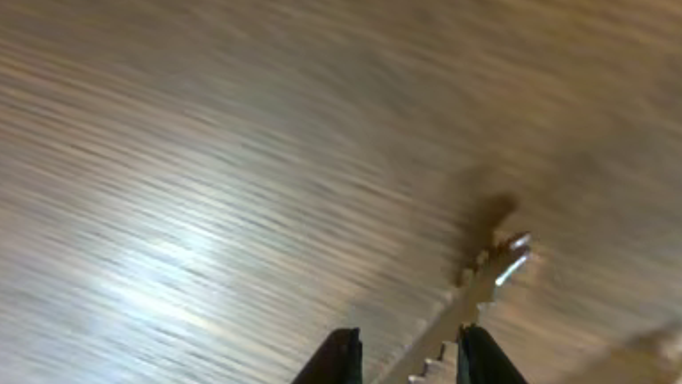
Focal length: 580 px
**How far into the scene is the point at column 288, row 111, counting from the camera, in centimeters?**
About 11.0 centimeters from the camera.

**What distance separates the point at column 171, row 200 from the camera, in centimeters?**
The point at column 171, row 200 sits about 12.7 centimeters away.

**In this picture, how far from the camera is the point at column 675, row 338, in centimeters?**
It's about 9.6 centimeters away.

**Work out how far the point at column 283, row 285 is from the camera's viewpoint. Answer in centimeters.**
Roughly 12.4 centimeters from the viewpoint.

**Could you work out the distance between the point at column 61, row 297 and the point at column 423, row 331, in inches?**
Around 3.6 inches.

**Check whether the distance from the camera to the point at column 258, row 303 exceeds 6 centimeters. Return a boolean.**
true

